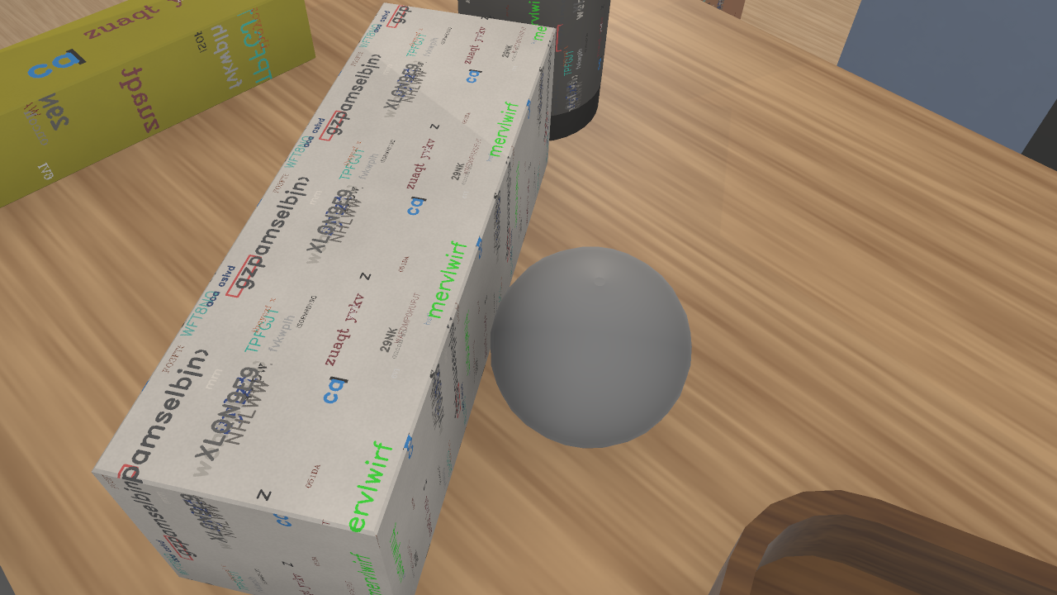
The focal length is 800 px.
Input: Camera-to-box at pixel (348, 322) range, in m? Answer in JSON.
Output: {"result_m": 0.225}
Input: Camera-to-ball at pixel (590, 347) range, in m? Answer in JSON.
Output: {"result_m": 0.235}
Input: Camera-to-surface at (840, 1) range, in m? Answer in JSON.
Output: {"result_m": 1.898}
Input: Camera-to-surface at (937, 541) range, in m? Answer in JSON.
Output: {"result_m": 0.228}
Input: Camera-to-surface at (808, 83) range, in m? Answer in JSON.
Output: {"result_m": 0.422}
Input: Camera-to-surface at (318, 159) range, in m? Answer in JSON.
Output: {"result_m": 0.267}
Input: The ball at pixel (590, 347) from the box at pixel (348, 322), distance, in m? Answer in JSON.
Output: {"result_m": 0.070}
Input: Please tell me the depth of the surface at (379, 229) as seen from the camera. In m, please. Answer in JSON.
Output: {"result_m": 0.248}
